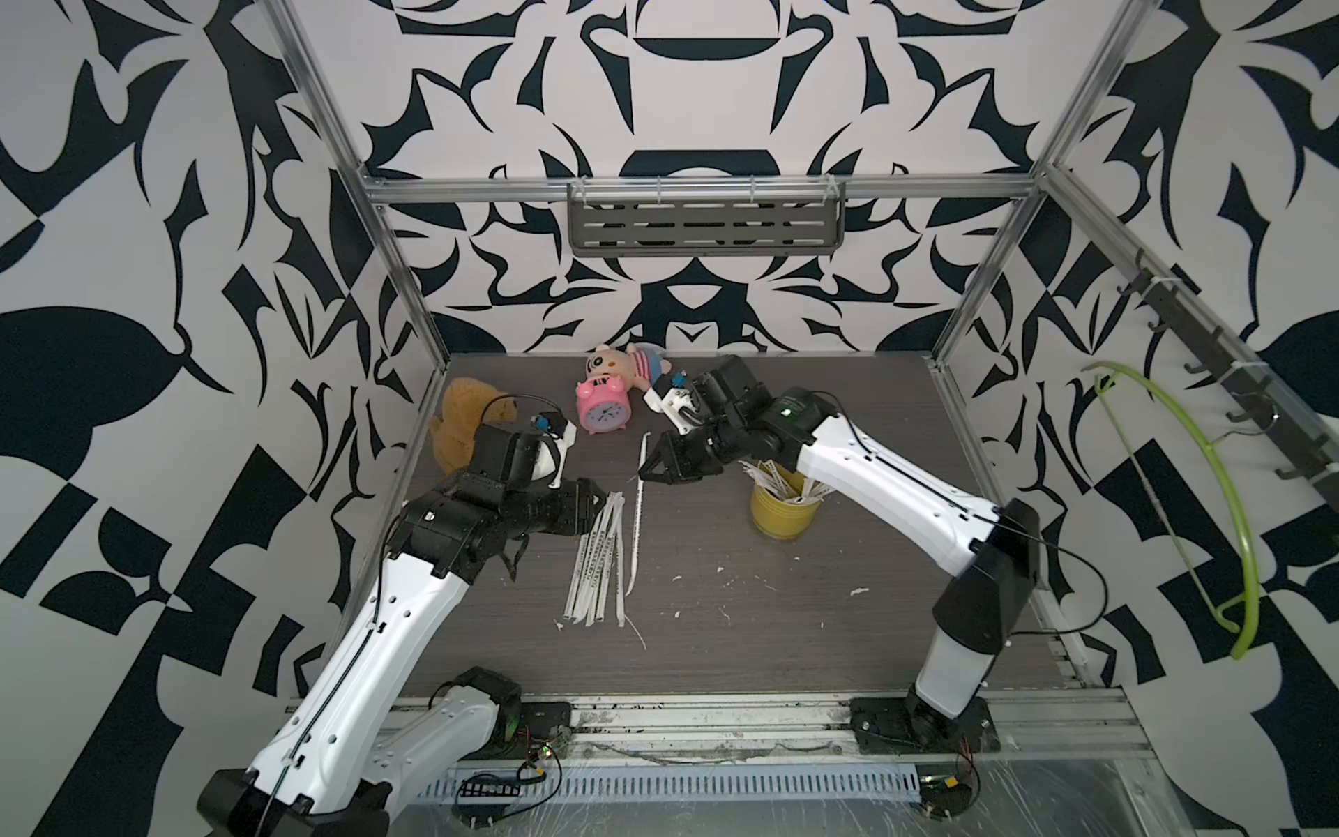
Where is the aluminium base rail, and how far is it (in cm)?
(1056, 727), 77.5 cm
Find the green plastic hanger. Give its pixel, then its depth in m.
(1102, 383), 0.797 m
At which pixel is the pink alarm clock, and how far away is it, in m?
(603, 402), 1.043 m
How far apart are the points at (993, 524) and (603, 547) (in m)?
0.63
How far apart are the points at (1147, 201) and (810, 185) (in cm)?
48.1
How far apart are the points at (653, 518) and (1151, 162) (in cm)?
91.8
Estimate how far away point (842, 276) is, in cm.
112.9
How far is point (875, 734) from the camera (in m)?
0.75
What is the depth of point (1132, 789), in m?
0.72
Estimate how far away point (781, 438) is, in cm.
54.6
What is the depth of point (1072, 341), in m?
0.88
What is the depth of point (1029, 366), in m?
0.99
